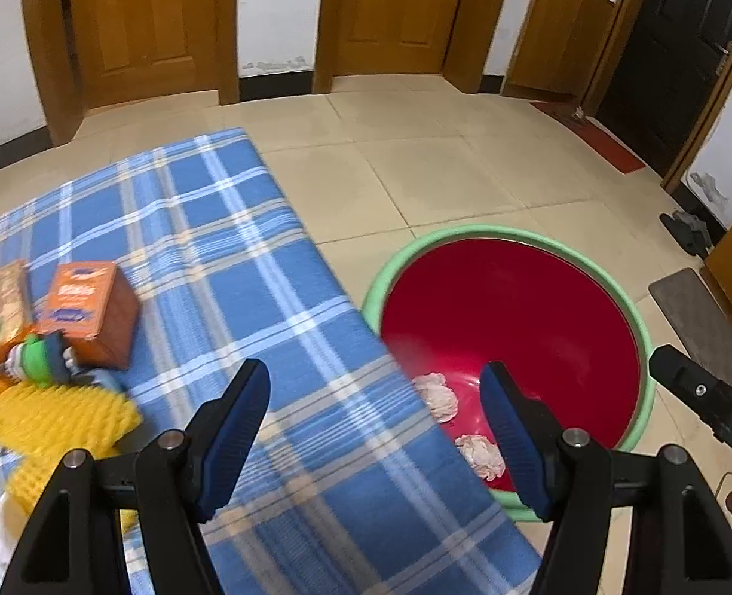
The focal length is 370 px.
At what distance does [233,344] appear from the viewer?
0.664ft

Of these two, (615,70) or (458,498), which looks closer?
(458,498)

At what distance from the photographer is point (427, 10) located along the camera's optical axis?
1573 millimetres

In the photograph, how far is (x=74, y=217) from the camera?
0.244 m

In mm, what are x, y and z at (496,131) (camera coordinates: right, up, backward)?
(640, 808, -1596)

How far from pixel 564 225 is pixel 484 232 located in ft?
3.694

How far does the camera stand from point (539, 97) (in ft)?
6.525

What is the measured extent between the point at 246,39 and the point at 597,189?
1.741m

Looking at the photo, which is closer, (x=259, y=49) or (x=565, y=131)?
(x=259, y=49)

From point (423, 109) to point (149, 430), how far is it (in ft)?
5.926

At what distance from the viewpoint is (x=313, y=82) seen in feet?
5.017

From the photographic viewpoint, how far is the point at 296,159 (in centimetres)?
124.3

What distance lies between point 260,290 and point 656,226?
73.75 inches

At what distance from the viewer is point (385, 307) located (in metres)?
0.269

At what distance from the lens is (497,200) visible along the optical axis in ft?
4.103

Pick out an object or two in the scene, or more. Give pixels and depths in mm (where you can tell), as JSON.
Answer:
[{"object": "orange cardboard box", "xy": [91, 310], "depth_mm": 153}, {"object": "blue plaid-covered table", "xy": [238, 256], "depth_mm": 241}, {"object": "green-and-white striped wrapper", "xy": [32, 354]}]

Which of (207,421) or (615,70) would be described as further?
(615,70)

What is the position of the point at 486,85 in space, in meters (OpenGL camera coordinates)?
(0.716, 1.260, -1.848)
